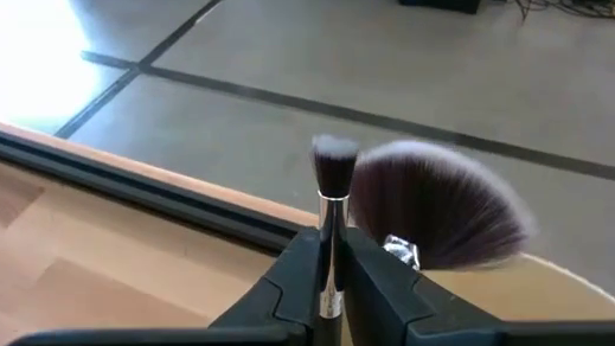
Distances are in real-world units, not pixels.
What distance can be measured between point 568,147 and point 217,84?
1487 mm

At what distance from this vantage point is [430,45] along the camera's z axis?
6.431 ft

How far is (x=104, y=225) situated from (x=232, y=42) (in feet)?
6.263

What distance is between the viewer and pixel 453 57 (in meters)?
1.896

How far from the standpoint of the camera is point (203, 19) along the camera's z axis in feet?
7.154

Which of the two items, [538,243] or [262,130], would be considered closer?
[538,243]

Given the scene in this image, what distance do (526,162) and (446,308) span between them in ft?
5.275

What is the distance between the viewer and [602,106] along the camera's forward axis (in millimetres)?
1650

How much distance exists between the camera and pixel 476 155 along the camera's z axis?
1.481 m

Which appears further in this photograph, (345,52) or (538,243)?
(345,52)

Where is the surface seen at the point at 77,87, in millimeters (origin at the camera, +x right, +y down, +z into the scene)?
(-1086, -405, 1793)

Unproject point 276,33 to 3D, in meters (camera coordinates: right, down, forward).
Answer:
(-0.166, -0.743, 2.067)

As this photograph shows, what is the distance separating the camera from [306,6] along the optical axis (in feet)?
7.389

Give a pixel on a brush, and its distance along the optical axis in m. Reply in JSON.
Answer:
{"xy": [333, 197], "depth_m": 0.095}

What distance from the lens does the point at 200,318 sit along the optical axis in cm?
22.9

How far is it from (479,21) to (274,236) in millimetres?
2250

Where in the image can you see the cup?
(539,289)

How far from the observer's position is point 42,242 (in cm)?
26.6

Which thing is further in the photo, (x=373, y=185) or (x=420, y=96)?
(x=420, y=96)
